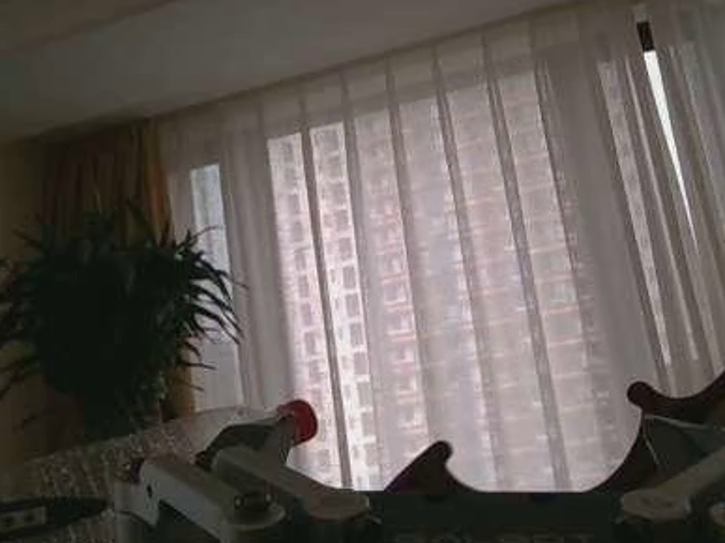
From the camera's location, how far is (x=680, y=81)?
8.037 ft

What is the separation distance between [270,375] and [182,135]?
1.094 metres

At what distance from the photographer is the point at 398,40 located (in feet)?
8.571

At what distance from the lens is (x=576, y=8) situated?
259.9 cm

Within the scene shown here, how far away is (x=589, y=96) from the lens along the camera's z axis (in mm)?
2542

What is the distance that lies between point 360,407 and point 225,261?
813 millimetres

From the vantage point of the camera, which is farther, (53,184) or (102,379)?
(53,184)

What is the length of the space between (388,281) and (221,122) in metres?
1.013

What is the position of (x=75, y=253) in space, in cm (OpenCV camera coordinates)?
(-81.9, -5.3, 219.7)

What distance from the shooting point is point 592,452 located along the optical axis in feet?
7.767

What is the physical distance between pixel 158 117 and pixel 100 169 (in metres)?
0.317

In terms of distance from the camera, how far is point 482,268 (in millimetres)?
2592

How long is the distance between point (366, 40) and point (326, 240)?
2.479 ft

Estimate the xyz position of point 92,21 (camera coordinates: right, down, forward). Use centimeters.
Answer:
(-79.3, -74.2, 223.5)

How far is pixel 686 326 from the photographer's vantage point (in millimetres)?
2322

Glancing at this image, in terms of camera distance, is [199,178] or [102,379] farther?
[199,178]

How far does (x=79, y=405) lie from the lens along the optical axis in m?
2.196

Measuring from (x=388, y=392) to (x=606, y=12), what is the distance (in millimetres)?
1586

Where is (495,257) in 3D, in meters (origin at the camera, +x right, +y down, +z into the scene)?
(0.475, -0.051, 2.581)

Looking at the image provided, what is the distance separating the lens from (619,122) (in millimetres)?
2493
